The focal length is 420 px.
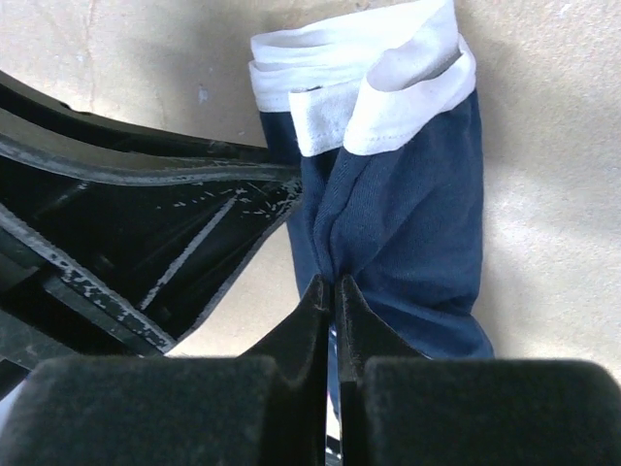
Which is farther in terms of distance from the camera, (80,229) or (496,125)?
(496,125)

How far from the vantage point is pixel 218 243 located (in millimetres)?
152

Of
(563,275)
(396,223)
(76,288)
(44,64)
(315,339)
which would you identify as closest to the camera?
(315,339)

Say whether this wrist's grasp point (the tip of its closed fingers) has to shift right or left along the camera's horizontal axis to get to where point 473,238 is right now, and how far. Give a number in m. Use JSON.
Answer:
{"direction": "right", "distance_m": 0.056}

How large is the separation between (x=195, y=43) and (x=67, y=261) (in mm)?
107

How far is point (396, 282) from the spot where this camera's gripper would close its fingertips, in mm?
27

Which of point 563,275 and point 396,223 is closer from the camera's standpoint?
point 396,223

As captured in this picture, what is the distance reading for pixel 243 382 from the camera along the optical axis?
34 mm

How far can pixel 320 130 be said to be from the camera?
13.2 centimetres

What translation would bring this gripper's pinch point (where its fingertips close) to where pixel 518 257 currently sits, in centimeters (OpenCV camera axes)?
(7.8, -0.7, 2.0)

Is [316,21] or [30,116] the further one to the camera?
[316,21]

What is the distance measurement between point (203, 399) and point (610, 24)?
0.147 m

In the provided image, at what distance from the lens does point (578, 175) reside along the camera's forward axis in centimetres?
14.3

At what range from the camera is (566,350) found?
7.31 inches

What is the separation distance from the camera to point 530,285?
0.175 meters

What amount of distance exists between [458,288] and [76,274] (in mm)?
135

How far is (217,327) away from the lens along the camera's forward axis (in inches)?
11.22

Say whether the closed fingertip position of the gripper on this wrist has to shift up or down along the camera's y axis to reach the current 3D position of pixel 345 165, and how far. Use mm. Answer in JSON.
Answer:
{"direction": "up", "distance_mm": 37}

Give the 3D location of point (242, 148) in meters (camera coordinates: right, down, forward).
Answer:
(-0.026, -0.032, 0.164)

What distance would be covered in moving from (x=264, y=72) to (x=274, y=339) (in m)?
0.102

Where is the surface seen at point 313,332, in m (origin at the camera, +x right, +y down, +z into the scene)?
(0.001, 0.022, 0.092)

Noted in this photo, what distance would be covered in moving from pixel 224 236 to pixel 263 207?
0.018 metres

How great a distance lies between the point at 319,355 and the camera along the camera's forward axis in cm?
7.8

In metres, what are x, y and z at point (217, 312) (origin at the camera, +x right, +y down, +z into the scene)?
(-0.059, 0.051, 0.275)

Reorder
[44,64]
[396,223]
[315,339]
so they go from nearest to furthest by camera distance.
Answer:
[315,339] → [396,223] → [44,64]

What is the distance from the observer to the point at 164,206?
0.132 metres

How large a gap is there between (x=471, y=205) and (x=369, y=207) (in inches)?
1.90
